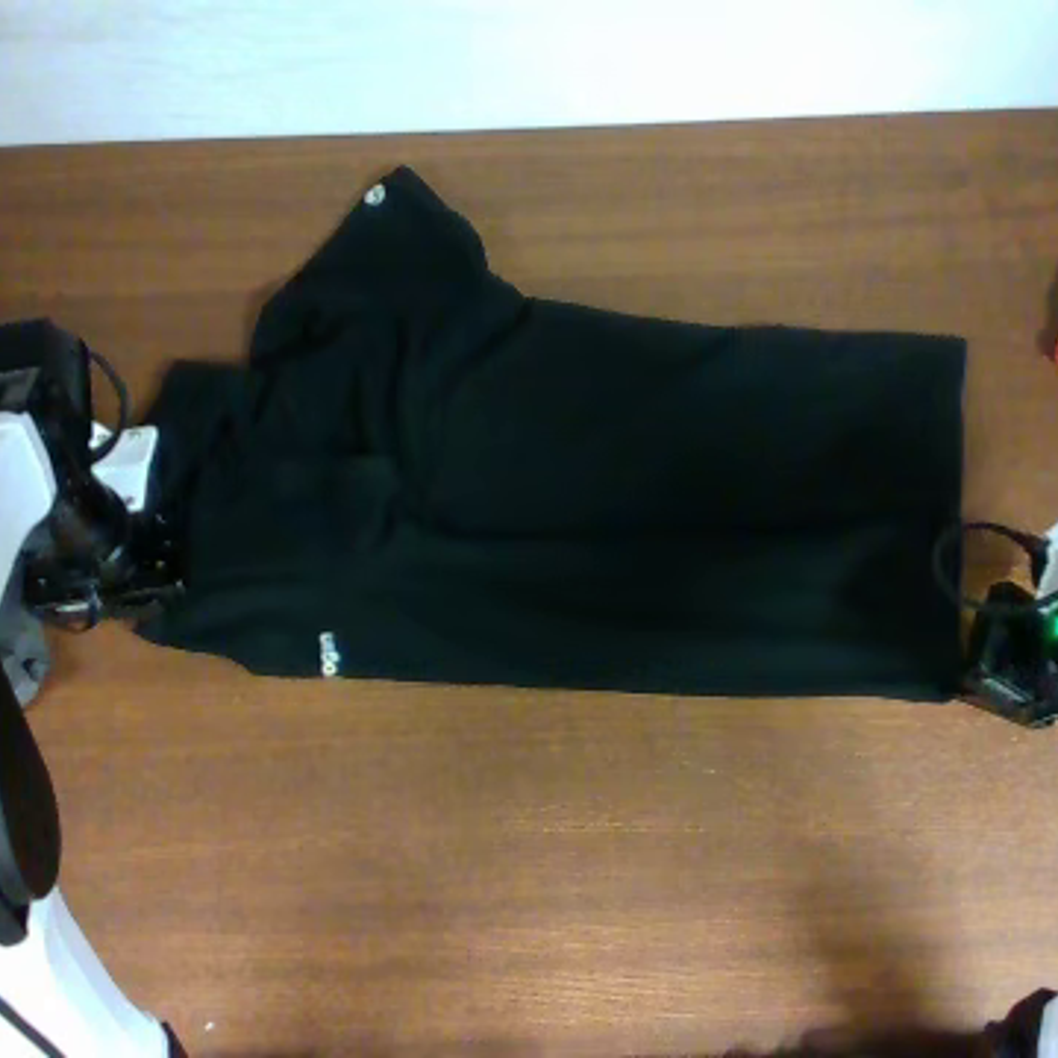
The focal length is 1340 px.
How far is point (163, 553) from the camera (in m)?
0.836
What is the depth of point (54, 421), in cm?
68.6
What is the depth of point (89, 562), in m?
0.791
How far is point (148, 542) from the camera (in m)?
0.841
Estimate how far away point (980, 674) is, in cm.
82.4
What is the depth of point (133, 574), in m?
0.829
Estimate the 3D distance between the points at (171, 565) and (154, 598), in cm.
3.0
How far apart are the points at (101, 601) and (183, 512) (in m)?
0.074
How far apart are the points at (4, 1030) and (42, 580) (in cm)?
32.8
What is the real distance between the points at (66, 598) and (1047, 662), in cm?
60.1
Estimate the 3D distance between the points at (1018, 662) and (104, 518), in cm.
55.7
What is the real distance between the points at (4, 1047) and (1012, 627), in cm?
60.5
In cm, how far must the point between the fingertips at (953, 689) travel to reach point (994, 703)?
8.0
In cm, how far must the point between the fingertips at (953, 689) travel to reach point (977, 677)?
10.2
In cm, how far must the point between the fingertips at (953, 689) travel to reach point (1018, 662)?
10.4
